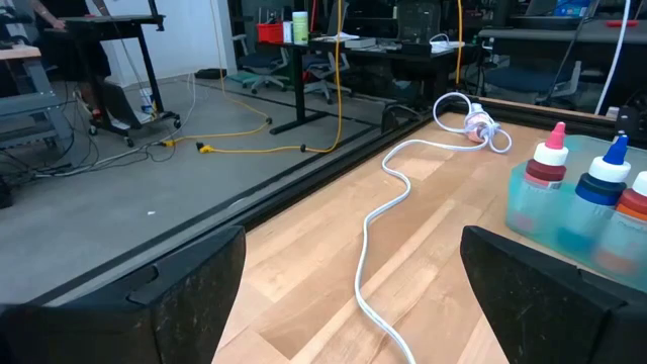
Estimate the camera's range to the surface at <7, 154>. The surface at <7, 154> sits about 242.6 centimetres away.
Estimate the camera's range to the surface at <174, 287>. The surface at <174, 287> sits about 6.6 centimetres away.
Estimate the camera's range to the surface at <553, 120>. The surface at <553, 120> sits about 68.6 centimetres away.
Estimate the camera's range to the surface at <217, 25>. The surface at <217, 25> sits about 428.7 centimetres away.
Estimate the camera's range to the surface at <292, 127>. The surface at <292, 127> sits about 301.4 centimetres away.
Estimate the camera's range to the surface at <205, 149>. The surface at <205, 149> sits about 253.4 centimetres away.
